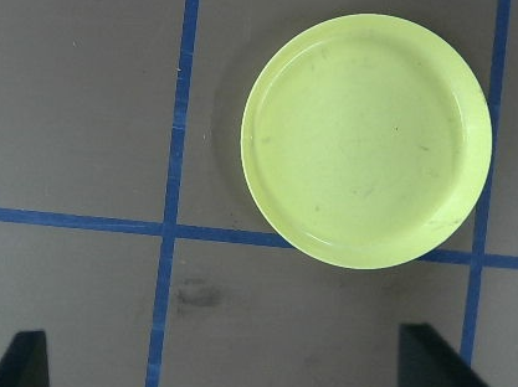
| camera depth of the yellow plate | 428 mm |
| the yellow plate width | 184 mm |
